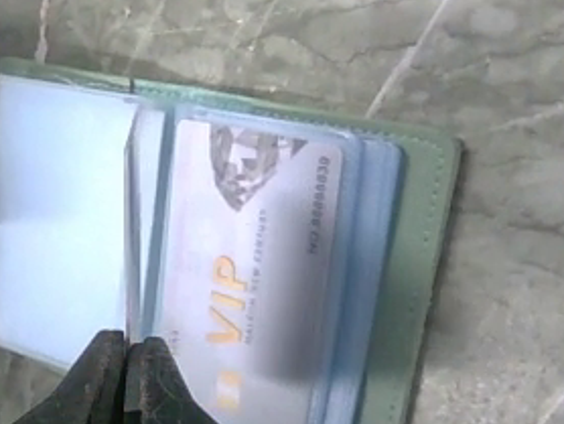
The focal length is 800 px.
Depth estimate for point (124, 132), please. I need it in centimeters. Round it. approx. 24 centimeters
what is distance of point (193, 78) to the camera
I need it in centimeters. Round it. approx. 24 centimeters
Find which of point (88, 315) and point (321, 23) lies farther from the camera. point (88, 315)
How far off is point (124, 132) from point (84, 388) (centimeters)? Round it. approx. 14 centimeters
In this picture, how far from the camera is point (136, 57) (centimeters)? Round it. approx. 25 centimeters
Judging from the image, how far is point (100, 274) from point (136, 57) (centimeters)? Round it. approx. 7 centimeters
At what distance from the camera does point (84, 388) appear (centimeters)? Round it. approx. 11 centimeters
